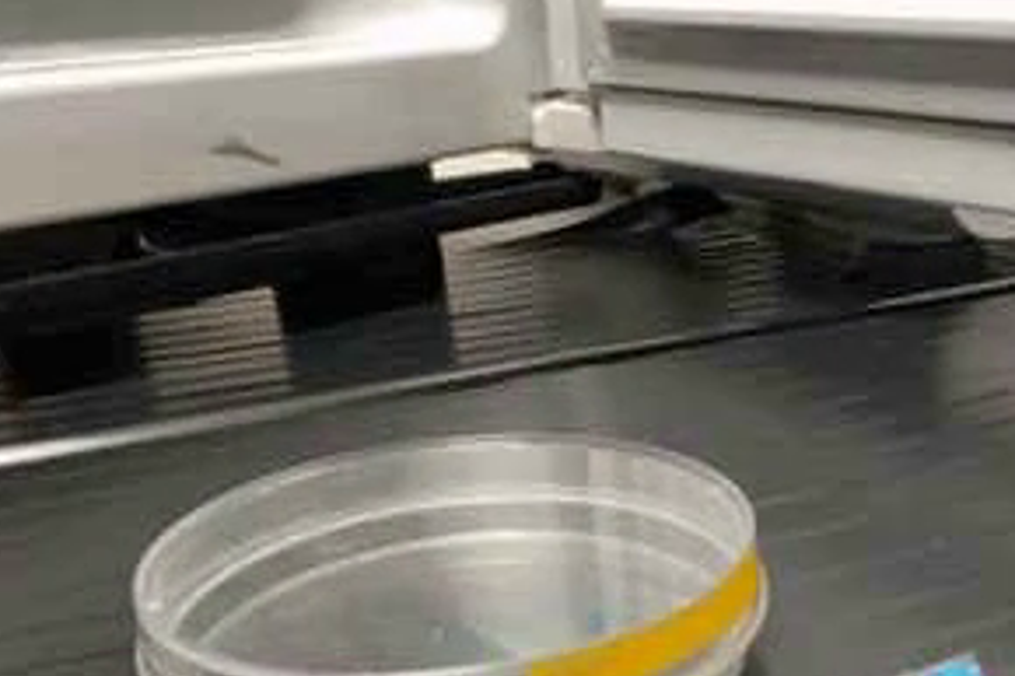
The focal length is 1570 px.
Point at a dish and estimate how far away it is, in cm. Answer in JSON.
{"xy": [449, 614], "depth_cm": 25.0}
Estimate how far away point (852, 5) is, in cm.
38.3
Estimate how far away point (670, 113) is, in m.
0.454
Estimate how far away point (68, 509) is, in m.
0.314
